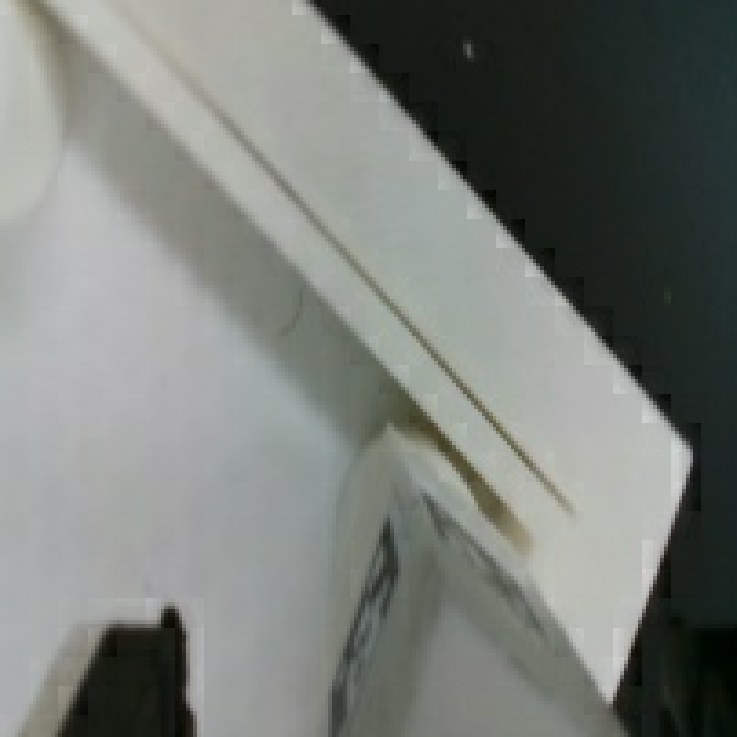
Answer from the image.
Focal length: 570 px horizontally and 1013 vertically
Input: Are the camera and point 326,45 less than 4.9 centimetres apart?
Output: No
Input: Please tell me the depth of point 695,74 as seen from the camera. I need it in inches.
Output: 5.9 inches
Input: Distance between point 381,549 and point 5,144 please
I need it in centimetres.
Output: 9.3 centimetres
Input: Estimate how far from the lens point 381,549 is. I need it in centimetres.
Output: 8.0 centimetres
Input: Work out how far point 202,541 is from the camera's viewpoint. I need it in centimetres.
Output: 14.4 centimetres
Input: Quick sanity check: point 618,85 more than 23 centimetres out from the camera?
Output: No
